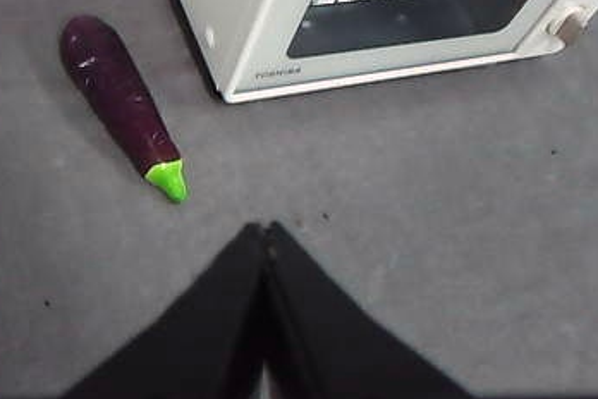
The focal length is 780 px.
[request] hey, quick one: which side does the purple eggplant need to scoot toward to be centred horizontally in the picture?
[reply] Right
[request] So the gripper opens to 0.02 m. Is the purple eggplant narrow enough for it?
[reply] No
